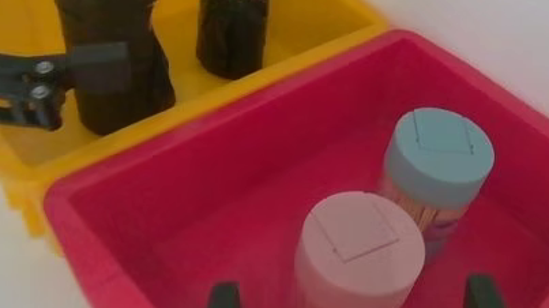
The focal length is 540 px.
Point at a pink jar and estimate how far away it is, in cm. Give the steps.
Position in the image: (354, 260)
Endpoints: (295, 254), (401, 307)
Span in the image = sqrt((401 - 295)^2 + (307 - 254)^2) = 119 px
True span: about 4.5 cm
Depth = focal length * true span / span in the image = 540 * 4.5 / 119 = 20.4 cm
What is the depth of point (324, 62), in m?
0.298
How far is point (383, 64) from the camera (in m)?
0.327
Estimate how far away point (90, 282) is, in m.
0.191
